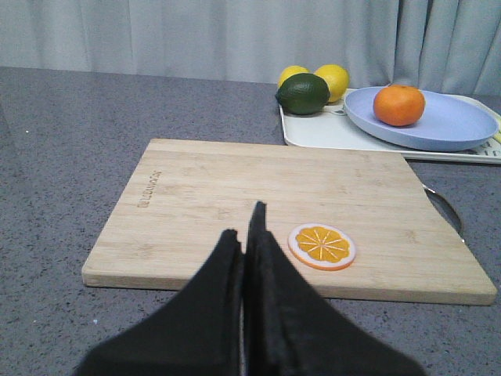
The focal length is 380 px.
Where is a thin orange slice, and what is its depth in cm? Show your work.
Pixel: (317, 244)
Edge pixels: (289, 236), (353, 257)
Span in the image = √((353 − 289)² + (257 − 236)²) = 67 px
Actual span ≈ 5.7 cm
Distance from the camera = focal length × actual span ÷ span in the image = 380 × 5.7 ÷ 67 = 32.3 cm
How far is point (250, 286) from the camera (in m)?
0.108
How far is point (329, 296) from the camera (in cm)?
30.7
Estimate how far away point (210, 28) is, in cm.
74.1
